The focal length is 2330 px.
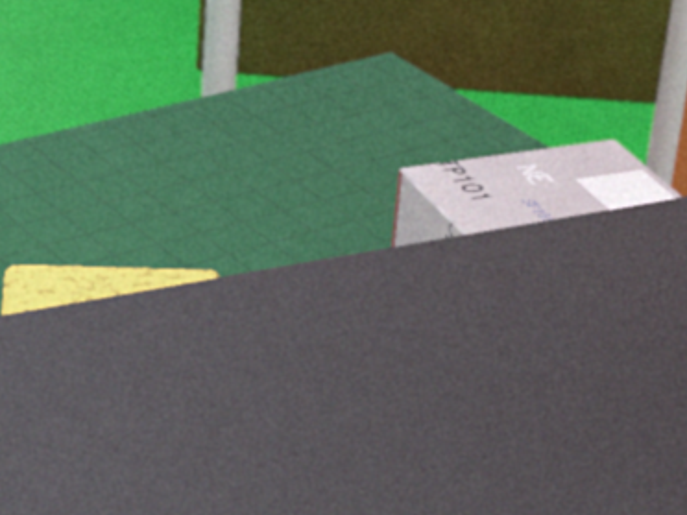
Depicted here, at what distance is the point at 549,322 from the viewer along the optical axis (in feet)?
1.59

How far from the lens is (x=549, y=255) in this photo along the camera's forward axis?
1.675ft

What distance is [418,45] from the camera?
6.411ft

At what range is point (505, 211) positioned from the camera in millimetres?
787
